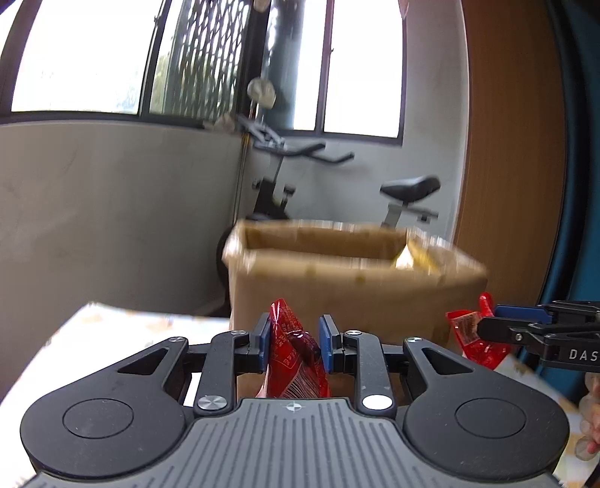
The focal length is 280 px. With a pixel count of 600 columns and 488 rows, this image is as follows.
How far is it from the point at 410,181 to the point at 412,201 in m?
0.074

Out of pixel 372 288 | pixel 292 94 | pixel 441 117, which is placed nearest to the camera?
pixel 372 288

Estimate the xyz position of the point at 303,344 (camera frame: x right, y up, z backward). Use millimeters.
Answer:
(4, -42, -125)

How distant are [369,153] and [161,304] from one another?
1.299m

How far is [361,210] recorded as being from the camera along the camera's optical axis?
1.383m

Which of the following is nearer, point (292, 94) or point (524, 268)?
point (524, 268)

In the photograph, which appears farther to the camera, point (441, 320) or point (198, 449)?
point (441, 320)

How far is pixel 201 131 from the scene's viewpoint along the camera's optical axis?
1303 mm

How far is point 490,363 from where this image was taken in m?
0.166

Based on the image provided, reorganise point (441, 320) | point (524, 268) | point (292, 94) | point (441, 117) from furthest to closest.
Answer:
point (292, 94) → point (441, 117) → point (524, 268) → point (441, 320)

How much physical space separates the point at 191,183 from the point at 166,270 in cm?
45.9

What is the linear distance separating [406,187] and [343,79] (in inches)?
36.07

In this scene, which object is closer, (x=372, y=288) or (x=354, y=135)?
(x=372, y=288)

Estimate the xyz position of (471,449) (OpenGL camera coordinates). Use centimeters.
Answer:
(3.6, -4.0, -3.9)

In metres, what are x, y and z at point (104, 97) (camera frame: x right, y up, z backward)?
(-0.866, 0.706, -0.910)

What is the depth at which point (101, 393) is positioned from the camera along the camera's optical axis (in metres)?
0.054

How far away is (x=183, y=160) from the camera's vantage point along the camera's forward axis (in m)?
1.255

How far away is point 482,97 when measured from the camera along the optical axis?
0.540 metres

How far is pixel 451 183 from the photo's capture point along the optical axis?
113.7 cm

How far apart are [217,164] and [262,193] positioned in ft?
1.245

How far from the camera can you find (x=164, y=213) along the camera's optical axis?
123.2 cm

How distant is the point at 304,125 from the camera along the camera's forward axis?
159.9 cm

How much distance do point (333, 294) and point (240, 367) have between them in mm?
161
